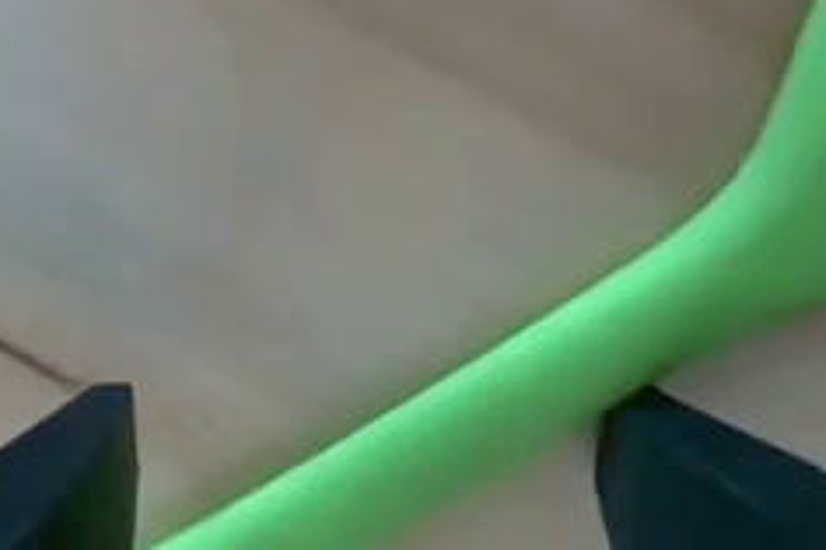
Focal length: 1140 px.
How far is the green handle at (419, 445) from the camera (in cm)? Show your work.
Real size ~ 1.0 cm
Endpoints: (397, 409), (452, 498)
Size in pixels = sqrt((452 - 397)**2 + (498 - 409)**2) = 105 px
Depth = focal length * real size / size in pixels = 1140 * 1.0 / 105 = 10.9 cm
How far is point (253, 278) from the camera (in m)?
0.105
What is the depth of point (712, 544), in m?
0.085
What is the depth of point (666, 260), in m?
0.093
